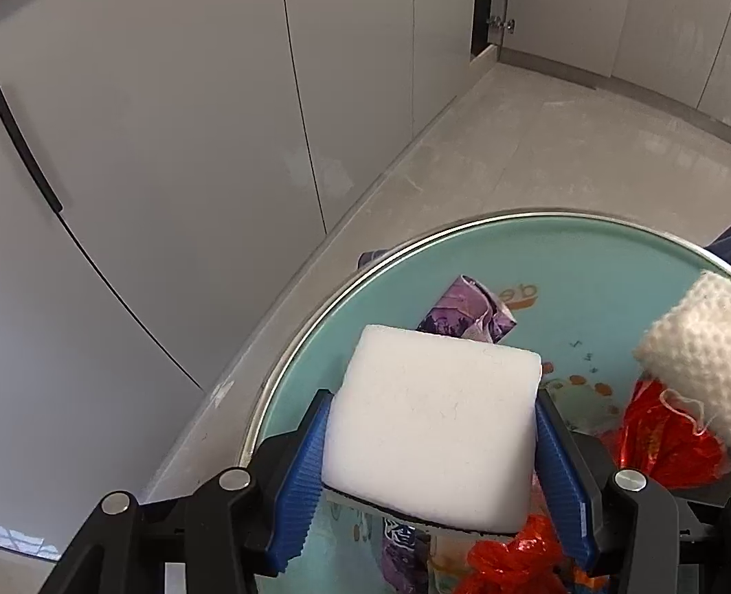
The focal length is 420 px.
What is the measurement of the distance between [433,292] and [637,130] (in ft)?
5.00

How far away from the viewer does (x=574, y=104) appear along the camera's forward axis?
1.31 metres

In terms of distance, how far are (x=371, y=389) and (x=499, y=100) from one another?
148.2 cm

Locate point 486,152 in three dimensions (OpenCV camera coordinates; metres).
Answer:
(0.344, -0.423, 1.149)

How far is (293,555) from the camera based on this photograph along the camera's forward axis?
7.6cm

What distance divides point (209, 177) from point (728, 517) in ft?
1.93

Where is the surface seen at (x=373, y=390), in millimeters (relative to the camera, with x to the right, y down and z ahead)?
(2, 25, 114)

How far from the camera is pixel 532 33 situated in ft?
4.36

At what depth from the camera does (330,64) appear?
639mm

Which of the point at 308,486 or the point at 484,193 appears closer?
the point at 308,486

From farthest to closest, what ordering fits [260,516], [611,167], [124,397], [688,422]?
1. [611,167]
2. [124,397]
3. [688,422]
4. [260,516]

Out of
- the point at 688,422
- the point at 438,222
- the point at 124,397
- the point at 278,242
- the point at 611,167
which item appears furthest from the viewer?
the point at 611,167

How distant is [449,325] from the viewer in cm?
17.1

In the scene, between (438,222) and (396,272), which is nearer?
(396,272)

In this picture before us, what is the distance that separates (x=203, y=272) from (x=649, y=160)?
1.34 metres

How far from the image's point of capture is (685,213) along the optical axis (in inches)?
38.59

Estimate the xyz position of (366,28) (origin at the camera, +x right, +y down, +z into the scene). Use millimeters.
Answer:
(-15, -489, 666)

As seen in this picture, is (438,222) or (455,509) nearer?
(455,509)

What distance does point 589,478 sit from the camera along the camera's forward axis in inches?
2.83

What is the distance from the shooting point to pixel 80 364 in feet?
1.41

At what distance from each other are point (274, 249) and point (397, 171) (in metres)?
0.47

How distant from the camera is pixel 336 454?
10.5 centimetres

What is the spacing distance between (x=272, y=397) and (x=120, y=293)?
435 millimetres
